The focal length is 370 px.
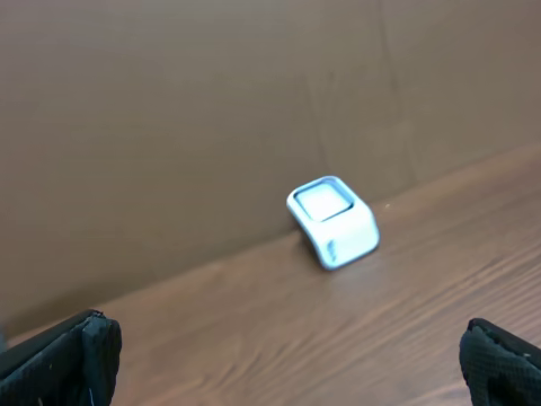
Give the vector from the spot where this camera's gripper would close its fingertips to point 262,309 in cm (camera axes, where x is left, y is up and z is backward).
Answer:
(1.5, -10.6, -38.8)

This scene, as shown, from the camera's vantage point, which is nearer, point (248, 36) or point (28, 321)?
point (248, 36)

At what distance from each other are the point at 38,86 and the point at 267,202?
381 millimetres

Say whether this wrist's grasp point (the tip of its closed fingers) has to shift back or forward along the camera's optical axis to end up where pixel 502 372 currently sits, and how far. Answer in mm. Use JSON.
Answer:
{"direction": "back", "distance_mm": 19}

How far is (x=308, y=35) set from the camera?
550 millimetres

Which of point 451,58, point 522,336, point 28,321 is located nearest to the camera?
point 522,336

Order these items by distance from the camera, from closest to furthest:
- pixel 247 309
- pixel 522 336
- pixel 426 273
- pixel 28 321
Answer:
pixel 522 336 < pixel 426 273 < pixel 247 309 < pixel 28 321

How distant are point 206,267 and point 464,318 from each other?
0.414 meters

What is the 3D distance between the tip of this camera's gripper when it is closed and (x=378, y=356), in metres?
0.302

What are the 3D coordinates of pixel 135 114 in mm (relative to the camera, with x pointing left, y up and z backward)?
(204, 134, -566)

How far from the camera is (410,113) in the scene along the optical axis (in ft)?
2.002

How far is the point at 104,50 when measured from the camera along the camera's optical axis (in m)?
0.530

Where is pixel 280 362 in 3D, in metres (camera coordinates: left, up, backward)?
(-0.010, -0.171, -0.391)

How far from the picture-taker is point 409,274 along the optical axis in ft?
1.465

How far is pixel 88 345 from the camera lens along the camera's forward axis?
0.287 ft

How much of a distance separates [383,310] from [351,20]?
42.4 centimetres

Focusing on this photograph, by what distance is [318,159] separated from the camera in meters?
0.621

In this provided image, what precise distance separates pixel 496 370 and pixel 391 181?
1.969 feet

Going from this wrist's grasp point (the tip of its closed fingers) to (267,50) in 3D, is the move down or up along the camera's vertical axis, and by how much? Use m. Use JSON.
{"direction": "up", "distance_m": 0.264}

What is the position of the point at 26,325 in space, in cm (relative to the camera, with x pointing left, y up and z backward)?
(43.7, -22.0, -67.2)

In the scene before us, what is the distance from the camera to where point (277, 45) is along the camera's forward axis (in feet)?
1.807

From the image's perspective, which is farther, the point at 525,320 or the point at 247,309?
the point at 247,309

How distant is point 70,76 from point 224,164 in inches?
9.98

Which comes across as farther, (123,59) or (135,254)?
(135,254)

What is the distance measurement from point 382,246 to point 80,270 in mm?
508

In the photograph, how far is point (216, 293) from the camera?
1.815 feet

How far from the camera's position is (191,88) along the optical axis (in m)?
0.560
